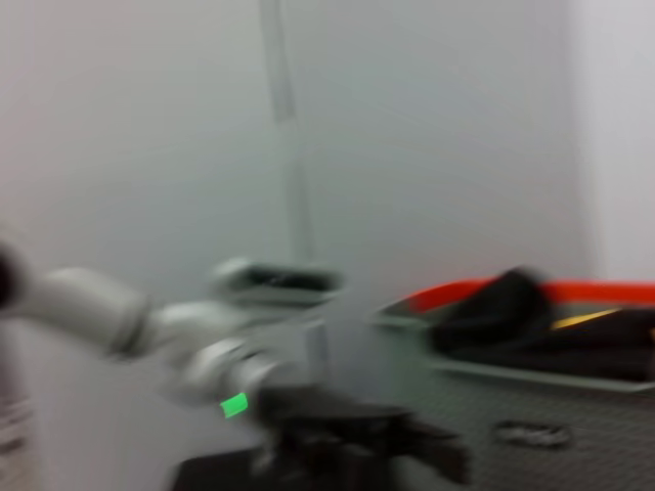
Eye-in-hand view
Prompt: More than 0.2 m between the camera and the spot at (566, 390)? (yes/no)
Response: Yes

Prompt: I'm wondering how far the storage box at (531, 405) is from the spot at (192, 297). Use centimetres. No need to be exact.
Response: 44

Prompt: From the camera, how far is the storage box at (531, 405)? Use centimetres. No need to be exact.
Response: 50

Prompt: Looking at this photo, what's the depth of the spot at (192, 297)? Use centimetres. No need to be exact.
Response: 78

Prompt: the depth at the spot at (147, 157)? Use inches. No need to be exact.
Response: 30

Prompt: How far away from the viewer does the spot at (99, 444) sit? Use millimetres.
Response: 807

